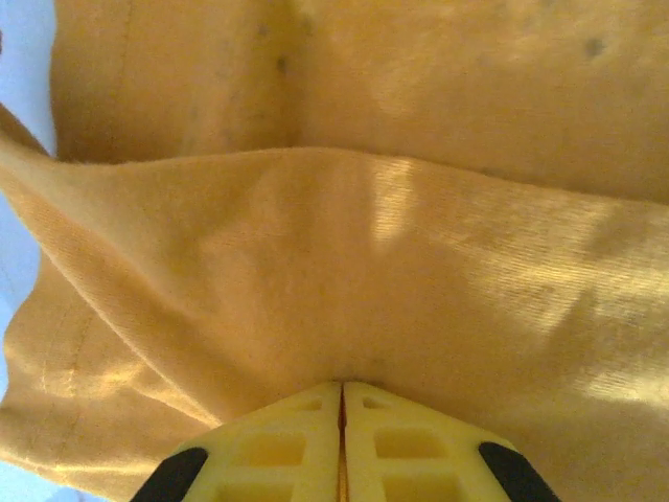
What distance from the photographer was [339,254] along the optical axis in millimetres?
90

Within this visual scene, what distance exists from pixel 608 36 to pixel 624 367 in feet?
0.194

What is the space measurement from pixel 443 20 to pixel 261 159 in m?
0.045

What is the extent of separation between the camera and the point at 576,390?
0.081m

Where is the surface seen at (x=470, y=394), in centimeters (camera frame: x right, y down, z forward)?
(3.0, 3.1, 8.9)

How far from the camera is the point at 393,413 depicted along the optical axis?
0.245ft

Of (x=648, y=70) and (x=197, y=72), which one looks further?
(x=197, y=72)

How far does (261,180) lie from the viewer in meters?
0.088

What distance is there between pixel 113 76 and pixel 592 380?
0.419ft

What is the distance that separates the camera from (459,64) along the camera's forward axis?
0.253ft

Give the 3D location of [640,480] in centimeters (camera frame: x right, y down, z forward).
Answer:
(6.2, 4.7, 8.3)

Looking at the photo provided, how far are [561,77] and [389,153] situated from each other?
0.034 m

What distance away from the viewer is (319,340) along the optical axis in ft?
0.316

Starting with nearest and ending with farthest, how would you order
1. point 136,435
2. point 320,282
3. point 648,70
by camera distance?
1. point 648,70
2. point 320,282
3. point 136,435

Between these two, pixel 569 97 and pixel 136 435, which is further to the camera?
pixel 136 435

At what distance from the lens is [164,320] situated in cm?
10.2

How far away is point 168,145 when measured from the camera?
0.101 meters

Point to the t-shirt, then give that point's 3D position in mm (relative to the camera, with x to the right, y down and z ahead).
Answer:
(366, 261), at (7, 2, 89)
